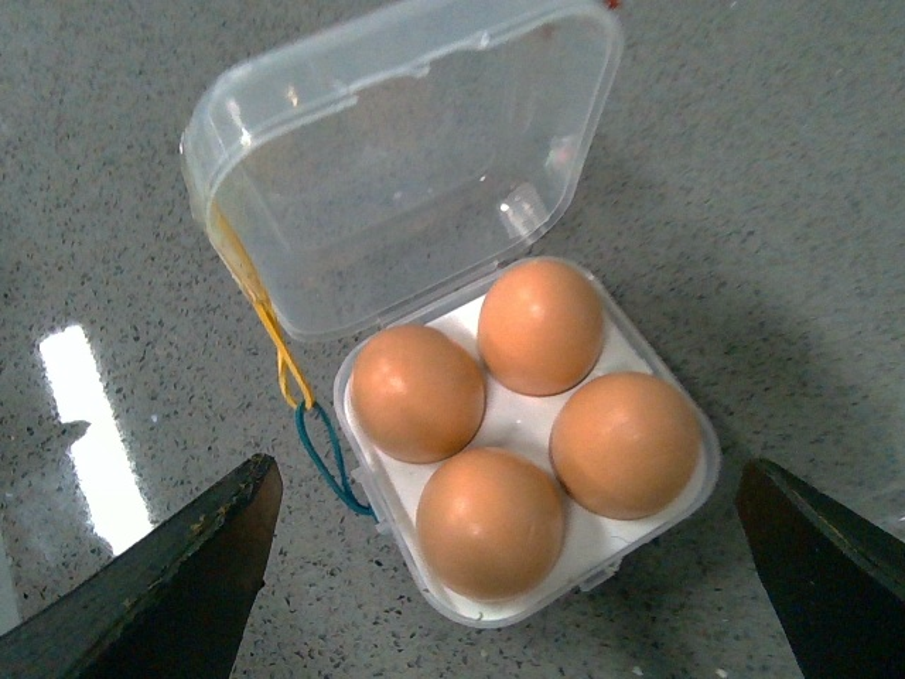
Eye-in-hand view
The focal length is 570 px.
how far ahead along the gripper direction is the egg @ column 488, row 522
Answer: 0.026 meters from the fingertips.
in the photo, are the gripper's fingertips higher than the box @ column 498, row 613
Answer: Yes.
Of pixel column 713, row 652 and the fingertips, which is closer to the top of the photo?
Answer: The fingertips are nearer the top of the photo than pixel column 713, row 652.
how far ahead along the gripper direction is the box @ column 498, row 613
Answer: 0.020 meters from the fingertips.
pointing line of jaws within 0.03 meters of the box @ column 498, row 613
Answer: No.
